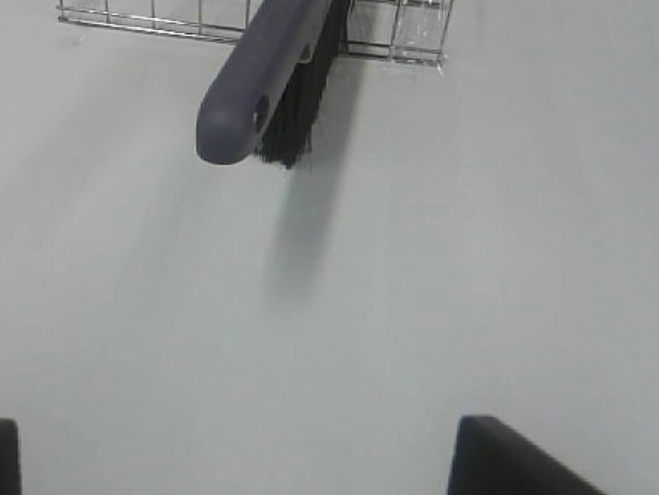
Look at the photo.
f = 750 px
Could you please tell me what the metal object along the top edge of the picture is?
It is a wire rack or basket made of thin metal bars.
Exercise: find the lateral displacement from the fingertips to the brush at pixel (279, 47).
It's 2.7 cm right.
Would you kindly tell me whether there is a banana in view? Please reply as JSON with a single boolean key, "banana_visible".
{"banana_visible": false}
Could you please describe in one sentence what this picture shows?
A brush with a dark purplish-grey handle and black bristles sits by a metal wire rack on a plain pale surface, with dark gripper tips showing at the bottom corners.
